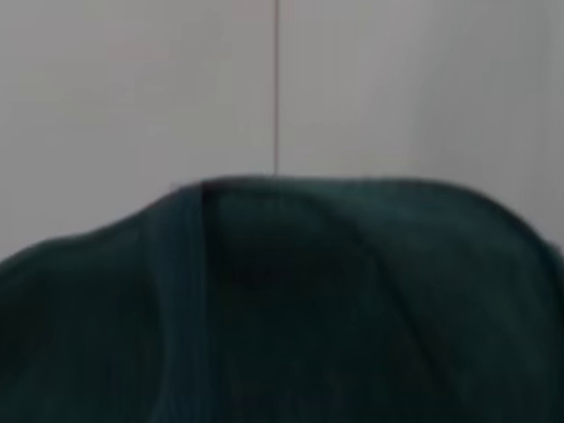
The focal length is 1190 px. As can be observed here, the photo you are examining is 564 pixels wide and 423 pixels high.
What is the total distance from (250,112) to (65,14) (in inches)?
6.06

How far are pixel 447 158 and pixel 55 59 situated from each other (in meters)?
0.383

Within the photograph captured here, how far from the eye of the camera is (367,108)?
81.6cm

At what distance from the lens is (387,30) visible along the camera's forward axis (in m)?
0.835

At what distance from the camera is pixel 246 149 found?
71.5 cm

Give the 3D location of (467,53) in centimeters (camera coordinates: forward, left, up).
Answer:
(92.2, -14.3, 12.3)

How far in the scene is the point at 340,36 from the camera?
0.793m

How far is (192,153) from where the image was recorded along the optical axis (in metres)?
0.677

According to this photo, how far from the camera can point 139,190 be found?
0.643 meters

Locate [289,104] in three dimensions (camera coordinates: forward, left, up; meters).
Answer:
(0.748, -0.005, 0.068)

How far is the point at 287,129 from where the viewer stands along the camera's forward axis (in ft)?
2.447

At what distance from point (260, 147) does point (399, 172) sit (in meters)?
0.153

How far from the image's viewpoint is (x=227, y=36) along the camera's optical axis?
0.702 m

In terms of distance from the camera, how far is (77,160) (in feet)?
1.995

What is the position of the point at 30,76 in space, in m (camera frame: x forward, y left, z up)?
(0.585, 0.126, 0.067)
